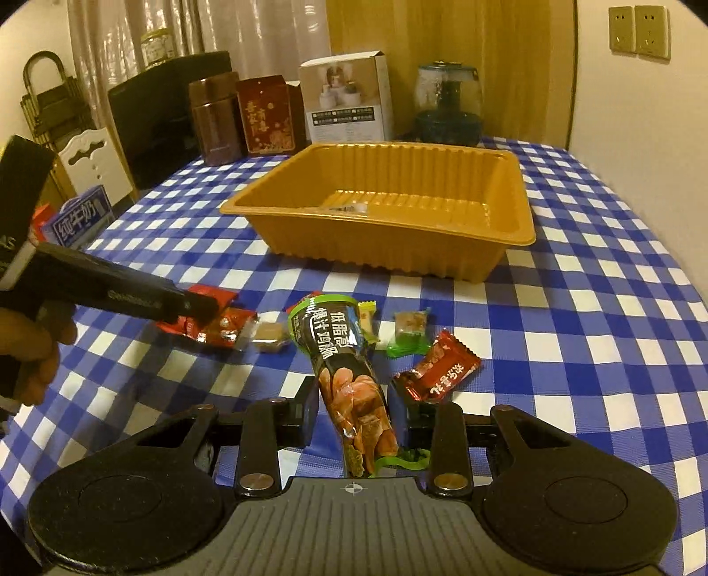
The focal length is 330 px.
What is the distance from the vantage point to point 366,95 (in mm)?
462

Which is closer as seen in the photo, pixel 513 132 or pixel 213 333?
pixel 213 333

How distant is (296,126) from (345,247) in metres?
0.42

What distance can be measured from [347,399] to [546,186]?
1.509 ft

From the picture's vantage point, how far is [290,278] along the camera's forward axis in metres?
0.30

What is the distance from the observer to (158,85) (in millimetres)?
644

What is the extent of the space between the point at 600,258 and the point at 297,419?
0.35m

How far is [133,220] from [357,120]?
1.372ft

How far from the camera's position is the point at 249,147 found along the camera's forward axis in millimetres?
598

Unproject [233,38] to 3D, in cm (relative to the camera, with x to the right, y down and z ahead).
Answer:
(-57.3, -127.9, 112.0)

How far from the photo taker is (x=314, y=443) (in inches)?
7.04

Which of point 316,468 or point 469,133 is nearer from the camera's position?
point 316,468

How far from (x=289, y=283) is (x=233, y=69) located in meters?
1.58

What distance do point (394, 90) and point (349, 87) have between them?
0.15 m

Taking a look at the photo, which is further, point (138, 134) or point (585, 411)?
point (138, 134)

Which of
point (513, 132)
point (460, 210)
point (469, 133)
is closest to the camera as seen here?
point (460, 210)

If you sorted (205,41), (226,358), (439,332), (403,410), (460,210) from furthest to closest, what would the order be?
(205,41)
(460,210)
(226,358)
(439,332)
(403,410)

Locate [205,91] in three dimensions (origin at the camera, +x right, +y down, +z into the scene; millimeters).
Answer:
(-293, -423, 506)

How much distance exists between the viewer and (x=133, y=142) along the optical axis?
2.549 ft

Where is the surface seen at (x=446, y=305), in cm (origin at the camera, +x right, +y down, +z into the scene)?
(7.3, 0.0, 25.3)

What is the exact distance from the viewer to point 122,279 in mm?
145

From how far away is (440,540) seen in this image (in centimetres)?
4.2

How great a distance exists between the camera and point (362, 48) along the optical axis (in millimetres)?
505
